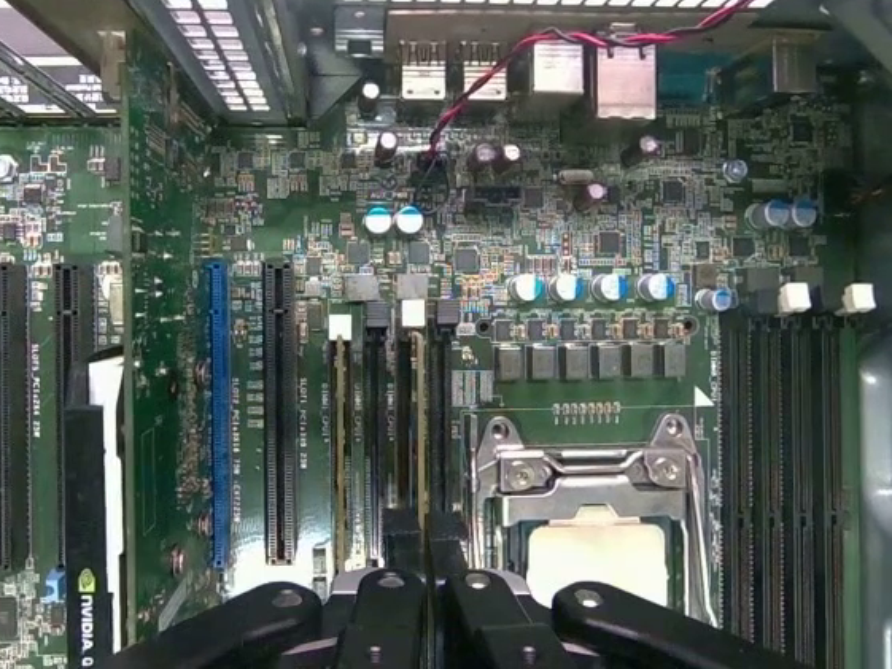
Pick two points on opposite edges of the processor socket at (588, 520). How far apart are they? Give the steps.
Real span ≈ 7.5 cm
Opposite edges: (473, 522), (707, 518)
Span in pixels = √((707 − 473)² + (522 − 518)²) = 234 px
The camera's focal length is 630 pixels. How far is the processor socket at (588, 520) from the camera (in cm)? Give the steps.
Distance = focal length × real span / span in pixels = 630 × 7.5 / 234 = 20.2 cm
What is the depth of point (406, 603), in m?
0.098
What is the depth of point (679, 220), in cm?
20.1
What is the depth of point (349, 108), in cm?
19.6
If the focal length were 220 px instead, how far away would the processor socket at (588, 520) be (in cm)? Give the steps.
Distance = focal length × real span / span in pixels = 220 × 7.5 / 234 = 7.1 cm
